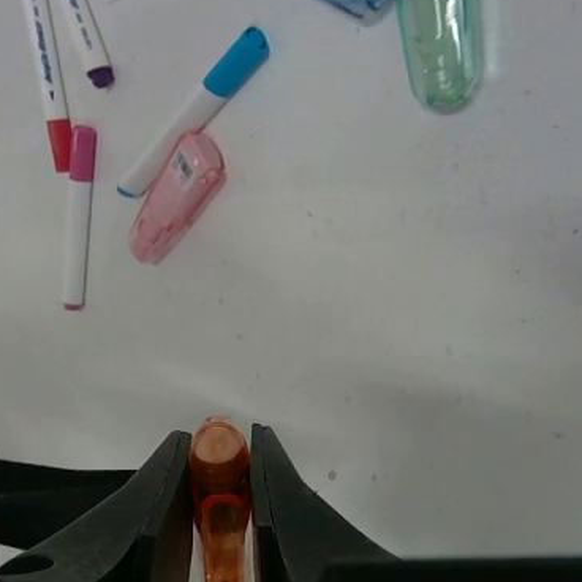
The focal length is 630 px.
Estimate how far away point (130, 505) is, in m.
0.096
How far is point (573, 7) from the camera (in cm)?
16.0
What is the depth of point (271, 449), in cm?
12.6
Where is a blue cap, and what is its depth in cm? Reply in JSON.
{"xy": [245, 56], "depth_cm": 24.0}
